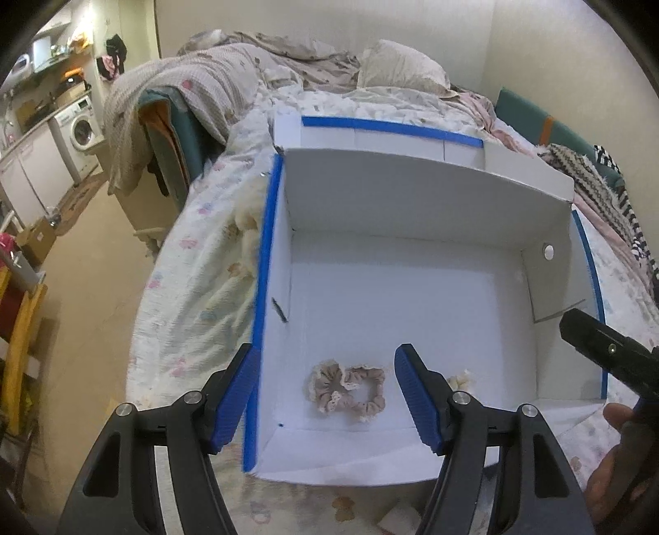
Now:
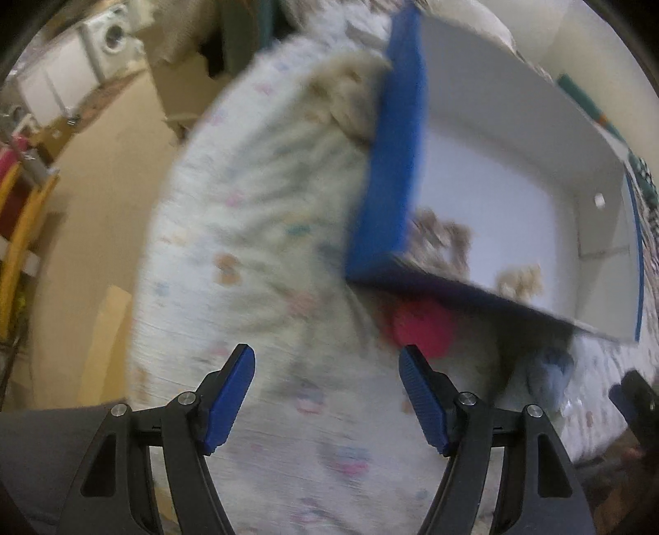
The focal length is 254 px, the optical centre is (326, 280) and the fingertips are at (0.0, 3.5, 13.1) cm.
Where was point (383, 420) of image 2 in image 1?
[319, 529]
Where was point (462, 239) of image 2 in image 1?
[375, 376]
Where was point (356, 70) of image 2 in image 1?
[254, 216]
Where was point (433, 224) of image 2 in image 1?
[337, 373]
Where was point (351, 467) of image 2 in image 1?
out of view
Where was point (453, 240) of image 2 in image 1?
[365, 379]
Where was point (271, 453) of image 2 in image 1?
out of view
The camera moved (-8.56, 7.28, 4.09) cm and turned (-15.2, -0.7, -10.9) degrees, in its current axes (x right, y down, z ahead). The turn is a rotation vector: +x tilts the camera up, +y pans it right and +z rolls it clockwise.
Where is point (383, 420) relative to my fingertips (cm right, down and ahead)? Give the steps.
Match in image 1: (319, 529)
Lens distortion: too large to triangulate
Estimated depth ~ 16.2 cm
Right of the camera ~ 4.1 cm
Down from the camera ~ 10.2 cm
From the fingertips = (right, down, depth) - fingertips = (4.1, 10.2, 16.2) - (0.0, 3.5, 13.1) = (4.1, 6.7, 3.1) cm
Between the fingers? no
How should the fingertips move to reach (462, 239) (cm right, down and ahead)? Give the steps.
Match in image 1: (375, 376)
Lens distortion: too large to triangulate
Estimated depth ~ 20.2 cm
Right of the camera ~ 12.1 cm
Down from the camera ~ -3.7 cm
From the fingertips = (right, down, depth) - fingertips = (12.1, -3.7, 20.2) - (0.0, 3.5, 13.1) = (12.1, -7.2, 7.1) cm
Between the fingers? no
